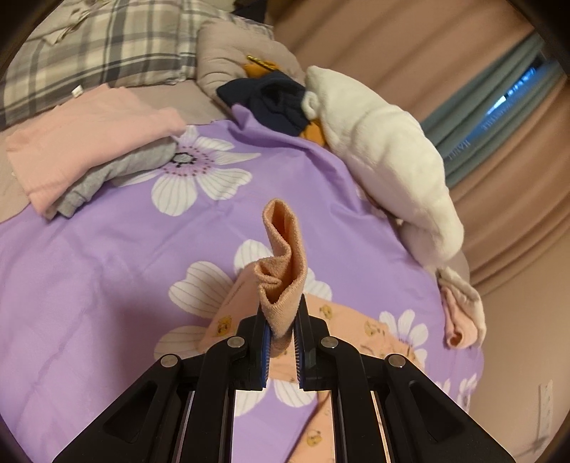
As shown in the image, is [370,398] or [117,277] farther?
[117,277]

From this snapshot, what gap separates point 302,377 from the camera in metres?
0.067

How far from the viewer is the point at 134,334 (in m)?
0.167

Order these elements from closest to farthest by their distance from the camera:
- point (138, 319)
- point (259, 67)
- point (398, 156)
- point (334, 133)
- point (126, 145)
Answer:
point (138, 319), point (126, 145), point (398, 156), point (334, 133), point (259, 67)

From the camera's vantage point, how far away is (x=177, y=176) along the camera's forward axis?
0.969ft

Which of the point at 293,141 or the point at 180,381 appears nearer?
the point at 180,381

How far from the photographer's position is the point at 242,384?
6.5 cm

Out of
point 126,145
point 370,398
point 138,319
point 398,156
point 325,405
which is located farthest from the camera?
point 398,156

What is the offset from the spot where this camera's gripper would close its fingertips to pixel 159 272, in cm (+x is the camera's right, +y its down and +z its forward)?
(-13.8, -0.4, 8.6)

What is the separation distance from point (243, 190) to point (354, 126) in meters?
0.271

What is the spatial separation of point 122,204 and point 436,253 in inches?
22.89

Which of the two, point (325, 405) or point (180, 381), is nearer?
point (180, 381)

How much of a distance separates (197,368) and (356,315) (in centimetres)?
34.0

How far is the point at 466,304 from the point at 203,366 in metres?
0.707

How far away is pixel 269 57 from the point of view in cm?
53.1

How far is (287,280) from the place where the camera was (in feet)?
0.300

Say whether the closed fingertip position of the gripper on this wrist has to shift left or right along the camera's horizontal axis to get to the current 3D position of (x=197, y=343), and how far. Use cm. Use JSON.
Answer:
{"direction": "left", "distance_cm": 9.0}

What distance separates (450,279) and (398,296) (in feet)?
0.967

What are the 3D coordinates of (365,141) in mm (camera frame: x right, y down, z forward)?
(161, -205, 381)

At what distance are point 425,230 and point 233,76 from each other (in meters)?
0.636

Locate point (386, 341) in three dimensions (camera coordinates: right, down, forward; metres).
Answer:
(0.203, 0.190, 0.372)

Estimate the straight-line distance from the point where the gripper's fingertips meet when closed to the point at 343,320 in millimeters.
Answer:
245

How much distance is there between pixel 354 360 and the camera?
66mm

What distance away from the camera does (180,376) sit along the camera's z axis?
0.061m

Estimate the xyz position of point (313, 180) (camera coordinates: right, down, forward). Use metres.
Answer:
(0.060, -0.129, 0.424)

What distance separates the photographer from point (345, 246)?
1.433 ft

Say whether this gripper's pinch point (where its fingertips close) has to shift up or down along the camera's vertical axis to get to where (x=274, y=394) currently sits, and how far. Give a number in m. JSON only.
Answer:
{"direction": "down", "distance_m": 0.141}
